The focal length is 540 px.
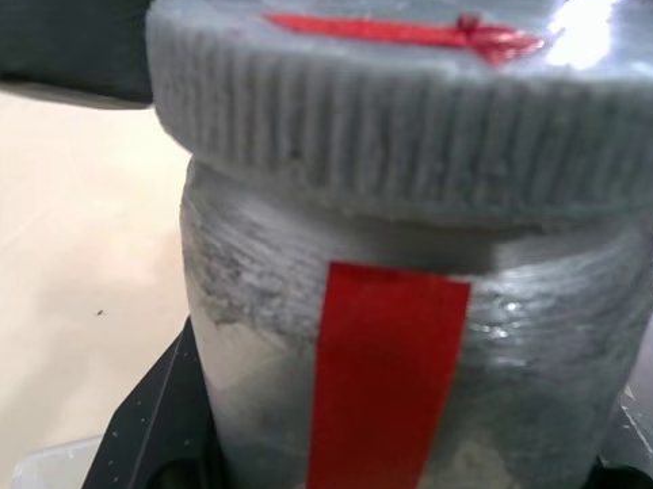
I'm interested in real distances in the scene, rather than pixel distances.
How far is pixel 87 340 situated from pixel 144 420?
0.241m

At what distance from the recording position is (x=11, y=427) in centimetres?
23.5

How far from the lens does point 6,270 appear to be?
1.054ft

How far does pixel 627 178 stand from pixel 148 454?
0.187 ft

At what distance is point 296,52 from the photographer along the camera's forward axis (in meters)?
0.047

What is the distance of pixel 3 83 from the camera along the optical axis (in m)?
0.062

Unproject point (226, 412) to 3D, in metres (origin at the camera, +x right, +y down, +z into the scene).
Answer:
(-0.011, 0.019, 0.058)

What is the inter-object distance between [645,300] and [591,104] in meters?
0.027

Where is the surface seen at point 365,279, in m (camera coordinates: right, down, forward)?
(0.004, 0.004, 0.053)

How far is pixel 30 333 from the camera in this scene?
0.281 meters

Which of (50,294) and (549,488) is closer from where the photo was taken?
(549,488)

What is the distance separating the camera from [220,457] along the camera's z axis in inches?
2.43

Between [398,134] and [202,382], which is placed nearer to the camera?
[398,134]

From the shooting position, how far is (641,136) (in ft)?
0.154

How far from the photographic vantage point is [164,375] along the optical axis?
0.069 metres

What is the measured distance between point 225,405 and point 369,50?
0.039 meters

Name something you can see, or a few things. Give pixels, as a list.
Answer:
- jar (420,402)

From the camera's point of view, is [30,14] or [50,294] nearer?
[30,14]
